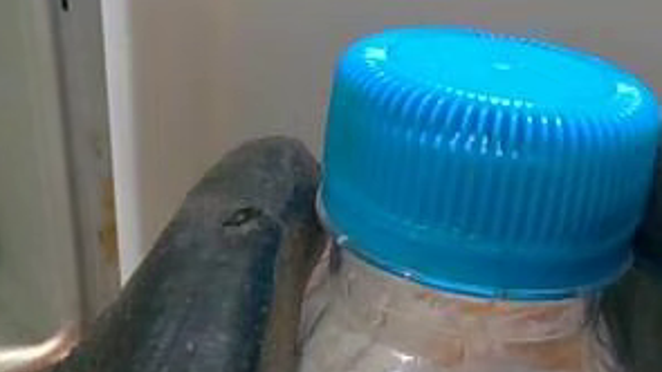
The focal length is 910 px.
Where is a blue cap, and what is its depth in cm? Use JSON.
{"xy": [490, 157], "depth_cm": 7.2}
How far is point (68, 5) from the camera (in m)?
0.425
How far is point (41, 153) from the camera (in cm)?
50.2
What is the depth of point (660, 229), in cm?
8.0
